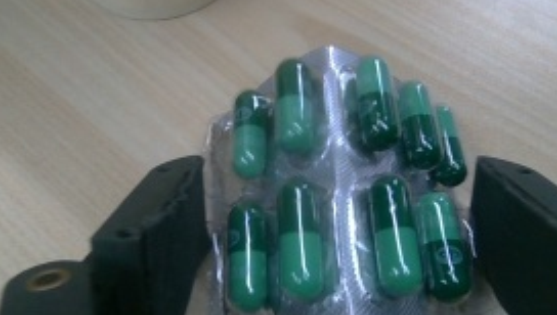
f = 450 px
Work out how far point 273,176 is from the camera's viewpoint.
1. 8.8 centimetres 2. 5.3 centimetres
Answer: 1
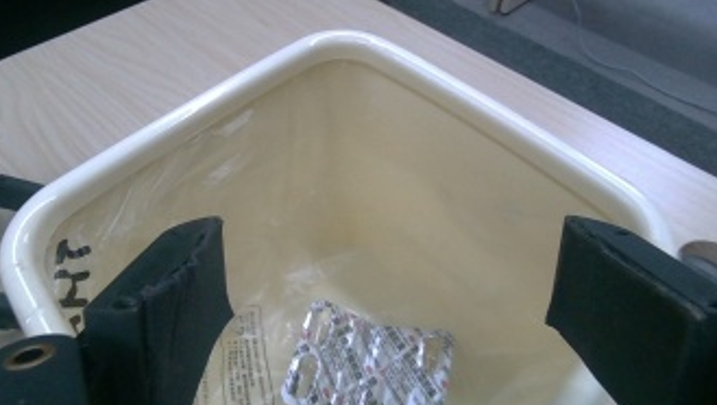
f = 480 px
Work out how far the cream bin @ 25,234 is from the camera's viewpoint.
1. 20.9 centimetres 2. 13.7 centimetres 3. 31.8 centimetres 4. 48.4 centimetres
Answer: 2
